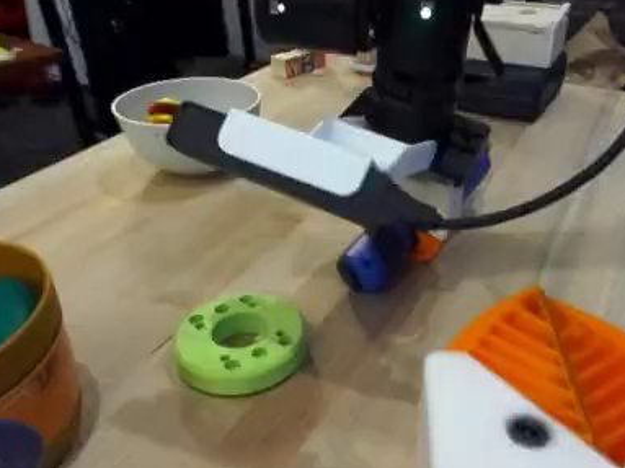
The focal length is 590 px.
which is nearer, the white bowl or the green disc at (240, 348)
the green disc
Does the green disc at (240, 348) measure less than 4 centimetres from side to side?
no
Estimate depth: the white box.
75.7 centimetres
